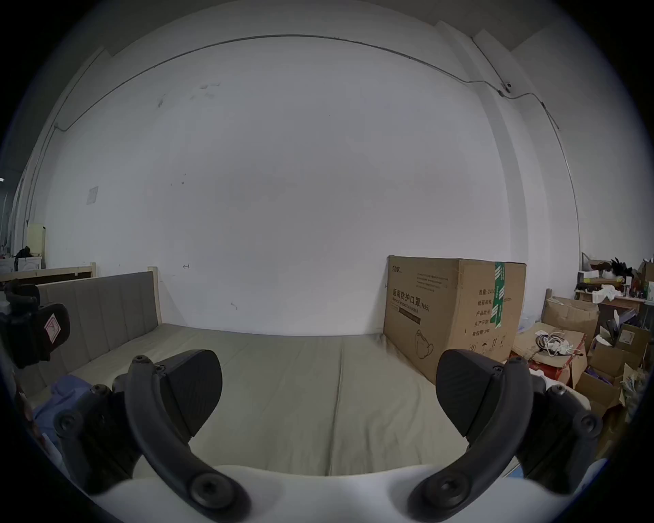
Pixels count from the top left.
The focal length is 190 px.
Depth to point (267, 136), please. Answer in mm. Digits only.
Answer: 1038
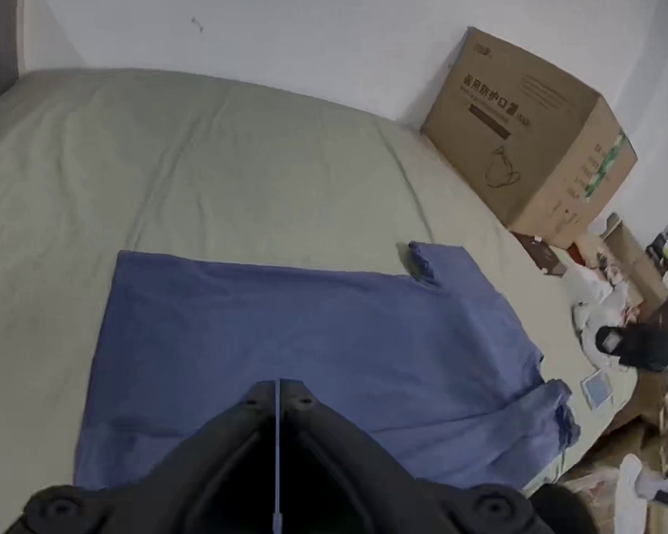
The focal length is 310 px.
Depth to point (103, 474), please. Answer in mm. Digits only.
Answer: 163
